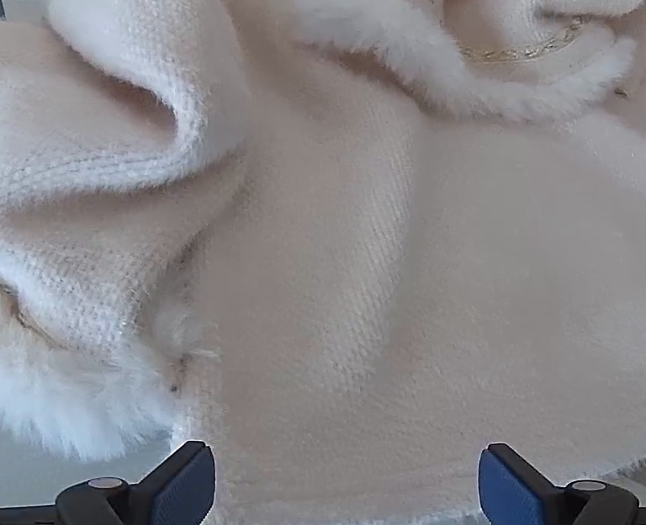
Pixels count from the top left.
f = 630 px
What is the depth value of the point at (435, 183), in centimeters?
28.9 cm.
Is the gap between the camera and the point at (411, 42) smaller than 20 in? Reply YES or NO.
YES.
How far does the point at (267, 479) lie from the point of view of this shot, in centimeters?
19.1 cm.
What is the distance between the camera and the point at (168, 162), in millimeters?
201 mm.
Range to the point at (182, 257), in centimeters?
22.2 cm.
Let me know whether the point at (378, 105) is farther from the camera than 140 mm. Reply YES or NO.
YES.
